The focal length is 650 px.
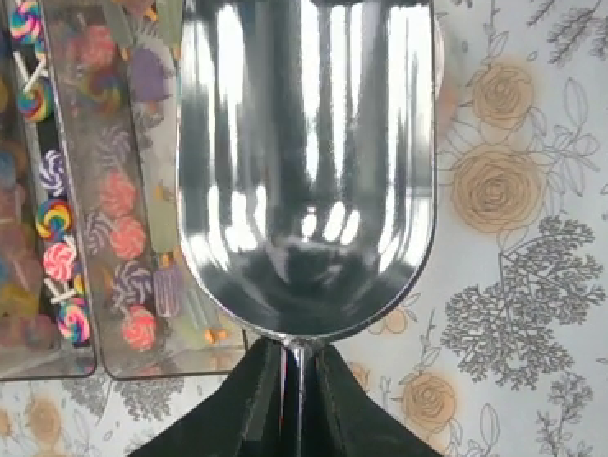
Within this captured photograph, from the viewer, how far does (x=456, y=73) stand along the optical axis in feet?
0.977

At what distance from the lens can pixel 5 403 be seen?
1.360 ft

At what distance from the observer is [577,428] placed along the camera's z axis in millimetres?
284

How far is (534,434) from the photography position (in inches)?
11.46

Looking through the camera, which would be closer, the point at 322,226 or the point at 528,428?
the point at 322,226

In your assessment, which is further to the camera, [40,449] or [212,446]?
[40,449]

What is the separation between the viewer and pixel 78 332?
37.7 cm

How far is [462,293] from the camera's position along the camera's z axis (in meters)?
0.301

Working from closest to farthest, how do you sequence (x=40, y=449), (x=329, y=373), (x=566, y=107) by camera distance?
(x=329, y=373), (x=566, y=107), (x=40, y=449)

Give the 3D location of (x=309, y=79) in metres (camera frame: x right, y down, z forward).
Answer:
(0.001, -0.034, 0.151)

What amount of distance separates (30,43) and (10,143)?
0.059 metres

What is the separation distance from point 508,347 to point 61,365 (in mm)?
259

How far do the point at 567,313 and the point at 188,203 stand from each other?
20.1 cm

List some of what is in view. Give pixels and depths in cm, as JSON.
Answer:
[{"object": "shiny metal scoop", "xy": [306, 124], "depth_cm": 15.1}]

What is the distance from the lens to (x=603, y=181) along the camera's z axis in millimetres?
277

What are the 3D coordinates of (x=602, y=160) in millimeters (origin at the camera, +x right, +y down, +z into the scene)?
(127, -29, 277)

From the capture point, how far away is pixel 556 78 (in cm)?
28.2
